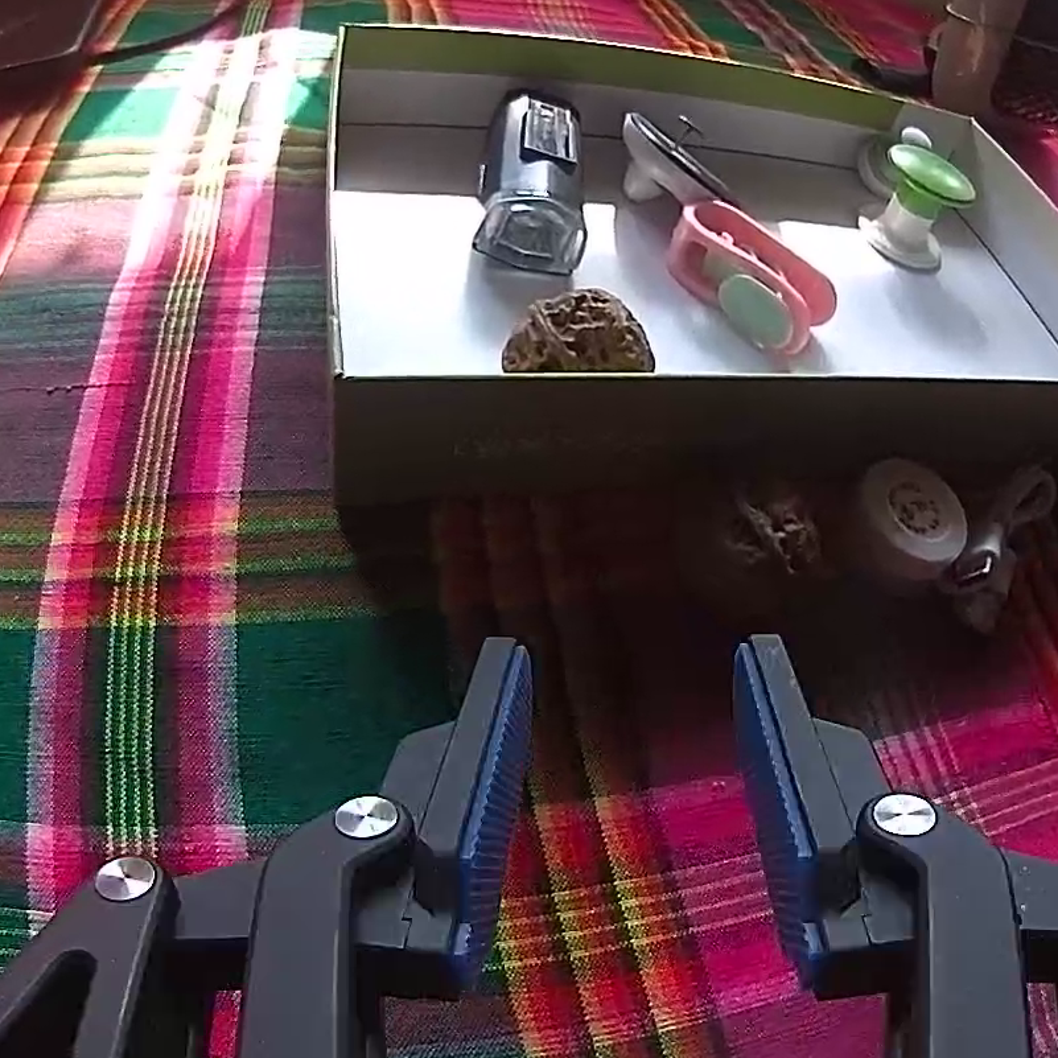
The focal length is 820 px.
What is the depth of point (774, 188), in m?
0.268
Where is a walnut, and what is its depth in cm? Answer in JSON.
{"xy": [580, 328], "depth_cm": 15.5}
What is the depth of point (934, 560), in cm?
15.6
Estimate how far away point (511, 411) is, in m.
0.137
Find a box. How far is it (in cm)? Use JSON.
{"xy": [1013, 352], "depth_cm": 24.9}
